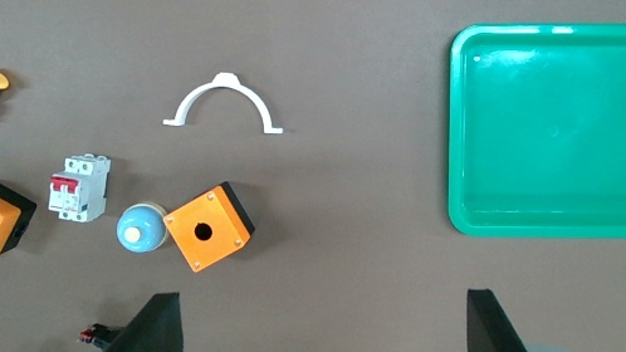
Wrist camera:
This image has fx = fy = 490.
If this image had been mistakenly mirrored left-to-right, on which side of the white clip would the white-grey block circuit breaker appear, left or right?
right
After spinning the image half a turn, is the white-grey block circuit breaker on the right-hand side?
yes
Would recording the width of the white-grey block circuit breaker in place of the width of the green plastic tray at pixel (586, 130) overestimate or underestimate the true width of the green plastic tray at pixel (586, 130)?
underestimate
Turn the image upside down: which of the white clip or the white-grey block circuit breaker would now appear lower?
the white clip
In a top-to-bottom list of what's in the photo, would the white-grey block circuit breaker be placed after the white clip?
yes
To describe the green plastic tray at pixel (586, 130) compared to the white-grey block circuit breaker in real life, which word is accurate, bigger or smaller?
bigger
